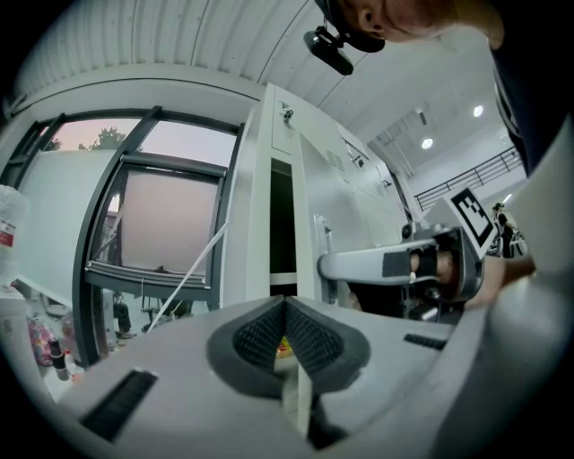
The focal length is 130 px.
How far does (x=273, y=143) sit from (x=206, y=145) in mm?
1211

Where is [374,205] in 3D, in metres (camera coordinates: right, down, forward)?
(0.307, -0.084, 0.418)

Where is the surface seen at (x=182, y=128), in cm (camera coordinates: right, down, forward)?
(-101.8, -99.7, 94.8)

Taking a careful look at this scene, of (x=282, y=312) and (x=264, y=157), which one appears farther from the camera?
(x=264, y=157)

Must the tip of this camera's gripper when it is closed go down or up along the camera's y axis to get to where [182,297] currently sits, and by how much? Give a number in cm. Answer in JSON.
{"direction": "down", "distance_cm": 33.3}

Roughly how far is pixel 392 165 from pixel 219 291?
21.483 feet

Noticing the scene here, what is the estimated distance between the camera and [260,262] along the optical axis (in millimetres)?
172

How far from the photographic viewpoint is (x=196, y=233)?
83.7 cm

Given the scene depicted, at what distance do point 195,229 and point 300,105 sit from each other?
0.936 m

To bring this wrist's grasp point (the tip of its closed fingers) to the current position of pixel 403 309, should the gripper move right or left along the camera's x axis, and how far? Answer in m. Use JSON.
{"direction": "right", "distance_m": 0.118}

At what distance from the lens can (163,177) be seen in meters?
0.773

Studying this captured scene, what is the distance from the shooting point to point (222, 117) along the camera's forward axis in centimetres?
106.2

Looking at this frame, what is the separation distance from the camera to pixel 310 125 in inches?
14.96

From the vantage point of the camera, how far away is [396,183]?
4.485 meters

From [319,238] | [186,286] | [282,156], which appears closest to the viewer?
[319,238]

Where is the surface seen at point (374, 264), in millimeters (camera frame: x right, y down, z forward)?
(69, 28, 94)

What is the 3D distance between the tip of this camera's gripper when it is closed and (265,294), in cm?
6.8

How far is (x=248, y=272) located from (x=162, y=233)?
0.975 metres

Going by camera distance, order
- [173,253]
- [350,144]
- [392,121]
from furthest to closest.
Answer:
[392,121]
[173,253]
[350,144]

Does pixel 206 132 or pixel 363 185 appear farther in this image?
pixel 206 132

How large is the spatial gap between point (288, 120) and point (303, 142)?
196mm

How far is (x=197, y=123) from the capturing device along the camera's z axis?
100.6 cm

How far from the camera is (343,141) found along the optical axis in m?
0.472

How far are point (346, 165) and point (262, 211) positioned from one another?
0.363m

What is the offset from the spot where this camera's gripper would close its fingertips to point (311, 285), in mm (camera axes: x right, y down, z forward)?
(15, -3, 6)

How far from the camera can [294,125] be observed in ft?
1.075

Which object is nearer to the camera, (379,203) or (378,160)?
(379,203)
